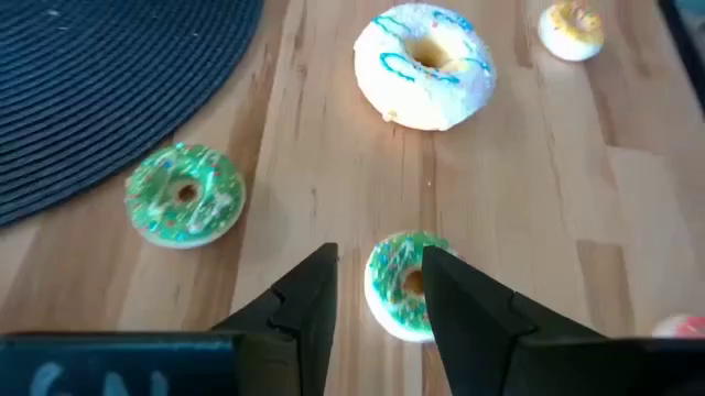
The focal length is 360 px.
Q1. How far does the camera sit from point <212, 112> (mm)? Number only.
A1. 193

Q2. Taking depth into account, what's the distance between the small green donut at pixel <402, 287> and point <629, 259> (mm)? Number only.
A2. 149

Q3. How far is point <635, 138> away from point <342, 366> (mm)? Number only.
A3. 252

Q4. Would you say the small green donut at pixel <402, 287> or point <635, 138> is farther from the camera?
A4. point <635, 138>

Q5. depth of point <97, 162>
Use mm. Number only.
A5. 171

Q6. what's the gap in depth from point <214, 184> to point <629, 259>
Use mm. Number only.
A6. 48

